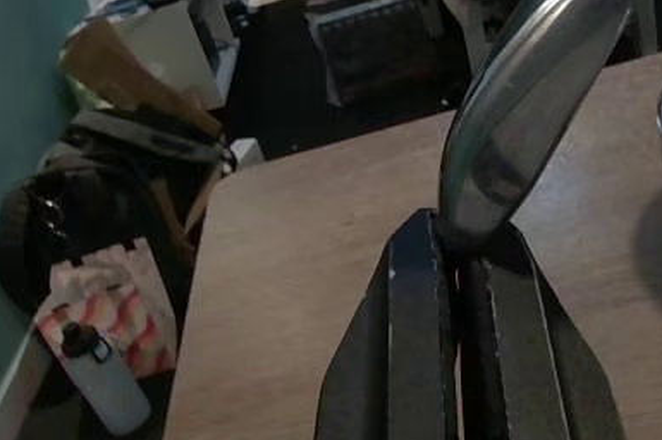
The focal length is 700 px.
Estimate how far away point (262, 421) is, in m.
0.32
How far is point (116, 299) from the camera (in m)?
1.25
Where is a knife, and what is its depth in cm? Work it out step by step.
Position in the image: (563, 36)
Edge pixels: (521, 0), (610, 52)
Apparent size = sqrt((610 - 521)**2 + (52 - 0)**2) = 103 px
Physical size ~ 1.2 cm
Depth = focal length * physical size / apparent size = 700 * 1.2 / 103 = 8.2 cm
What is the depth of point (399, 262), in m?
0.08
